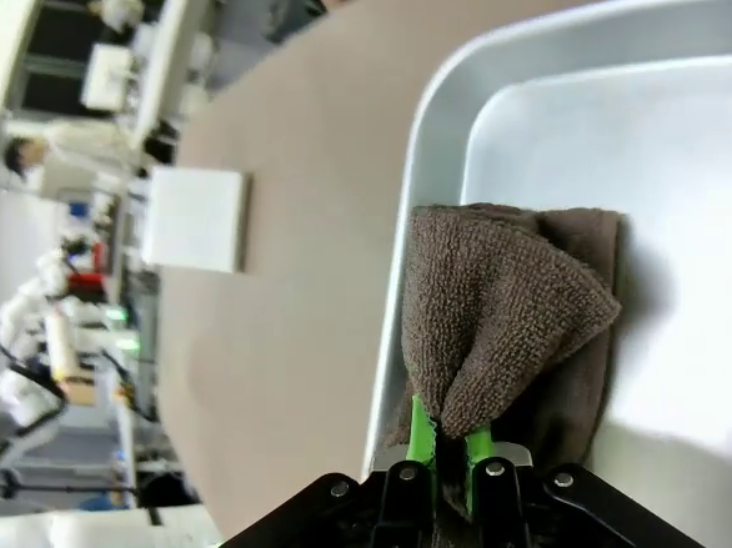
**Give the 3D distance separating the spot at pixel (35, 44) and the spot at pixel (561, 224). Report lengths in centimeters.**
639.9cm.

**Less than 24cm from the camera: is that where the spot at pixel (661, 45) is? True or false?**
True.

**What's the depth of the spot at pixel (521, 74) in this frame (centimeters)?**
18.6cm.

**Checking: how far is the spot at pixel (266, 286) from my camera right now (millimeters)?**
403mm.

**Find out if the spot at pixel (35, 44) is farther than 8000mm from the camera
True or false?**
False.

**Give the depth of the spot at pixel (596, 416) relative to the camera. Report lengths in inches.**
5.9in.

